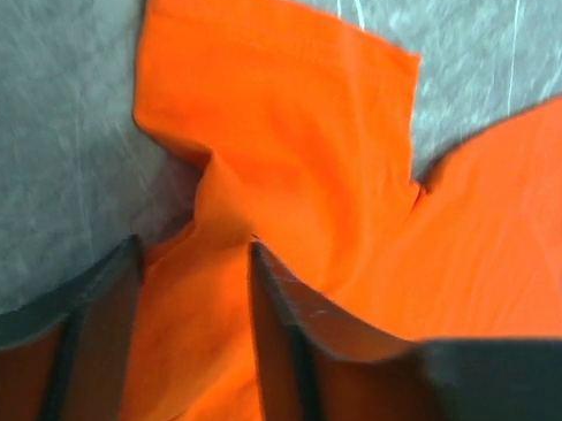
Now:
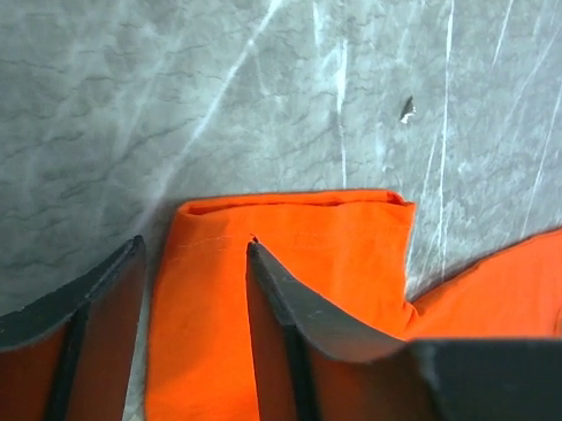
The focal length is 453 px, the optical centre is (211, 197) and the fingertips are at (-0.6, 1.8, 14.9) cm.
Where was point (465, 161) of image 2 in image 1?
[398, 11]
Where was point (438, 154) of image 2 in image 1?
[350, 10]
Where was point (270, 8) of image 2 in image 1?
out of view
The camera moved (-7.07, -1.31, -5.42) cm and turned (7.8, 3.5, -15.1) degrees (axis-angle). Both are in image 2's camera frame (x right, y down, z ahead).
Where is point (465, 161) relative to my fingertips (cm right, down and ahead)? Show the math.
Same point in image 1: (398, 11)
Lens distortion: small
Corrected for the turn = (398, 11) rotated by (-7.8, -3.5, 15.1) degrees = (392, 130)
Shift in x = 392 - 465 = -73 px
Pixels from centre = 392 - 211 = 181 px
Depth = (focal length * move right - pixels from centre * move ahead) / shift = (453 * (-7.07) - 181 * (-5.42)) / (-73) = (-3202.71 - (-981.02)) / (-73) = -2221.69 / (-73) = 30.4 cm
Right of the camera: about 17.3 cm
Down from the camera: about -2.4 cm
Offset = (right, down, depth) - fingertips = (17.3, -2.4, 30.4) - (-0.6, 1.8, 14.9) = (17.9, -4.2, 15.5) cm
Between the fingers? no
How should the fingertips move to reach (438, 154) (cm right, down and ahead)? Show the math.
Same point in image 1: (350, 10)
Lens distortion: small
Corrected for the turn = (350, 10) rotated by (-7.8, -3.5, 15.1) degrees = (349, 117)
Shift in x = 349 - 438 = -89 px
Pixels from centre = 349 - 211 = 138 px
Depth = (focal length * move right - pixels from centre * move ahead) / shift = (453 * (-7.07) - 138 * (-5.42)) / (-89) = (-3202.71 - (-747.96)) / (-89) = -2454.75 / (-89) = 27.6 cm
Right of the camera = (x - centre x) * depth / focal length = (438 - 211) * 27.6 / 453 = 13.8 cm
Down from the camera = (y - centre y) * depth / focal length = (154 - 197) * 27.6 / 453 = -2.6 cm
Offset = (right, down, depth) - fingertips = (13.8, -2.6, 27.6) - (-0.6, 1.8, 14.9) = (14.4, -4.4, 12.7) cm
Between the fingers? no
